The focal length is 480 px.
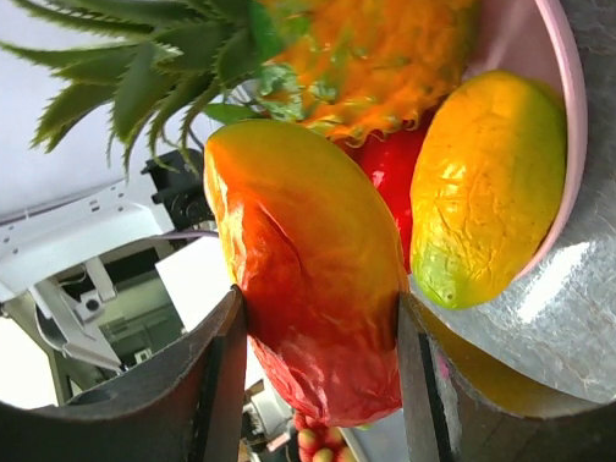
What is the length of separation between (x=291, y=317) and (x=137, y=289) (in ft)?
14.073

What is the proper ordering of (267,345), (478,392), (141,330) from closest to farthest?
1. (478,392)
2. (267,345)
3. (141,330)

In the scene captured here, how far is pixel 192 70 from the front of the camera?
0.189 meters

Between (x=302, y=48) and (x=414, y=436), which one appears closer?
(x=414, y=436)

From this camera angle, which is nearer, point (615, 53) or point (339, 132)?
point (615, 53)

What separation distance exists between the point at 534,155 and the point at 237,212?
0.369 feet

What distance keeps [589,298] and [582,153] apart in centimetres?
8.8

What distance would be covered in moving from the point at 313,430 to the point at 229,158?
0.712 m

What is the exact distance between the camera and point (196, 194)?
1.755ft

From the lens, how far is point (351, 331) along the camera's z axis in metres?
0.133

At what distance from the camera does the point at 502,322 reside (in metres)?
0.298

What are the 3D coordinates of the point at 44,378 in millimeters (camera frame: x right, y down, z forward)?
(-2164, 1213, 4007)

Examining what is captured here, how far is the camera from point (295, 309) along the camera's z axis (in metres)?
0.135

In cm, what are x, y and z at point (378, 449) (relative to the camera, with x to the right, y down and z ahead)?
(9.8, 30.4, 65.7)

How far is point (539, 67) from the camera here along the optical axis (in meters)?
0.194

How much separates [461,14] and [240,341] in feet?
0.509

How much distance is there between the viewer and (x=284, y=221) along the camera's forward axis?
0.130m

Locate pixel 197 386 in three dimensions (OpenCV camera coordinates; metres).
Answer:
(-0.019, 0.027, 0.084)

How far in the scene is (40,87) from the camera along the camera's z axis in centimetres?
72.2

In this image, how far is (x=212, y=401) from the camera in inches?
3.46

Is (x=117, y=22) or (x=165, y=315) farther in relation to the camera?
(x=165, y=315)

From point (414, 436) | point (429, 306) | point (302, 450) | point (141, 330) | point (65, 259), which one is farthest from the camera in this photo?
point (141, 330)

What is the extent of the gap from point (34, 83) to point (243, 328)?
2.430 feet
